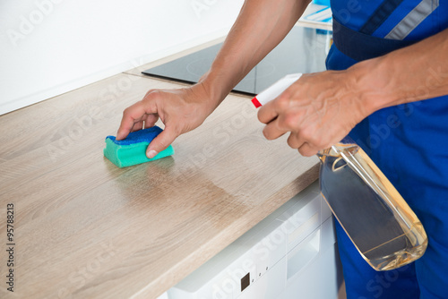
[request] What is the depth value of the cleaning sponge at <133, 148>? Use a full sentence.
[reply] Along the camera's viewing axis, the cleaning sponge at <133, 148> is 1.112 meters out.
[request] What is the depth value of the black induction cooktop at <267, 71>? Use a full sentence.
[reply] Along the camera's viewing axis, the black induction cooktop at <267, 71> is 1.480 meters out.
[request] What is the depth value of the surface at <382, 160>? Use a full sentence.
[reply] Along the camera's viewing axis, the surface at <382, 160> is 1.048 meters out.
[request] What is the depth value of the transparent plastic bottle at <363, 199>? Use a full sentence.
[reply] Along the camera's viewing axis, the transparent plastic bottle at <363, 199> is 1.047 meters out.
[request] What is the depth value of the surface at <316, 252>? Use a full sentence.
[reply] Along the camera's viewing axis, the surface at <316, 252> is 1.190 meters out.
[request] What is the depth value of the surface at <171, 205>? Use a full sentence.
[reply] Along the camera's viewing axis, the surface at <171, 205> is 1.021 meters out.
